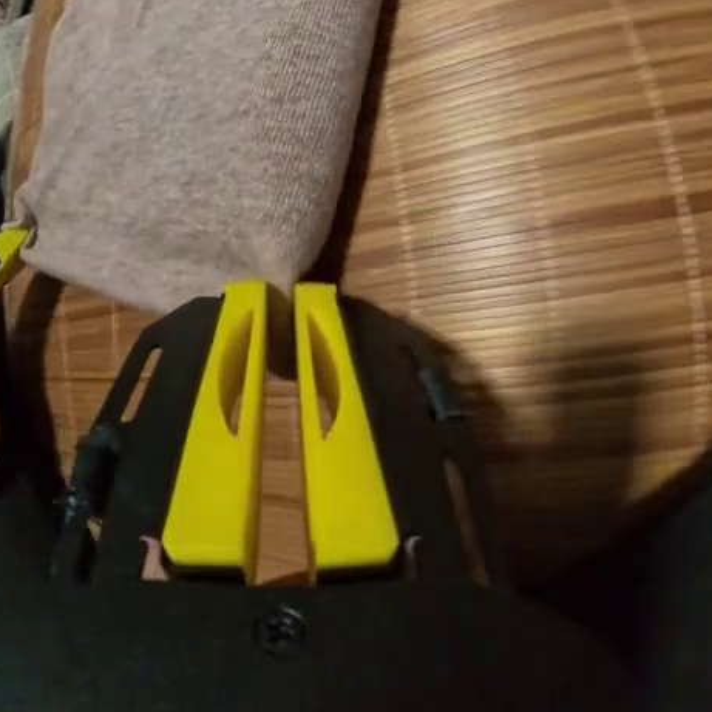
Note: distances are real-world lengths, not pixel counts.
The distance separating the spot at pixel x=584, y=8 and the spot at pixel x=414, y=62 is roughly 3.7 inches.
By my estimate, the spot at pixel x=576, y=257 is 6.9 inches from the camera.
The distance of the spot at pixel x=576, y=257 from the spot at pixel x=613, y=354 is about 1.8 inches.
